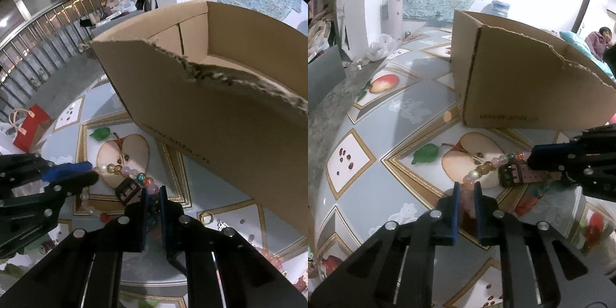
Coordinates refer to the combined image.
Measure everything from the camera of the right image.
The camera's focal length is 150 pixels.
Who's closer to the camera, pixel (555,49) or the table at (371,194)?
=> table at (371,194)
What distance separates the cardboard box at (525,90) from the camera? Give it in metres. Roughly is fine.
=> 0.12
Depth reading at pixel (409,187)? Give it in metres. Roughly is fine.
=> 0.13
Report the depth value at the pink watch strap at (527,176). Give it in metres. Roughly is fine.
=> 0.14
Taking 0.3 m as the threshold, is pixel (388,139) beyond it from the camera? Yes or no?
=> no
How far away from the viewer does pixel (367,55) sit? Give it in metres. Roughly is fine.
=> 1.08
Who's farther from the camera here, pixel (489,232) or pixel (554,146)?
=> pixel (554,146)
